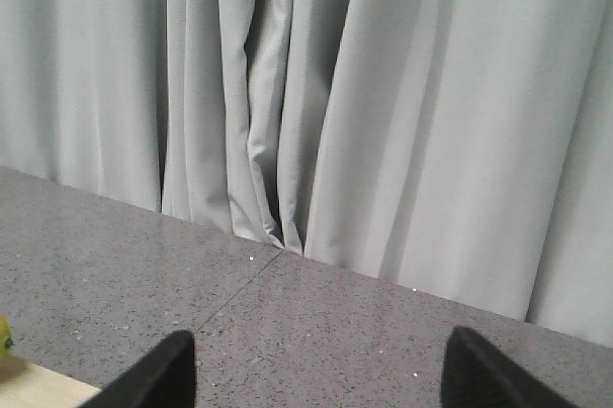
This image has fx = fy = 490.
### Which way, and how far, should the hand shift sideways to be centered on the lemon seen at (5, 334)?
9.2 inches to the left

### Determine the axial distance between the fingertips and the lemon seen at (5, 334).
roughly 8.6 inches

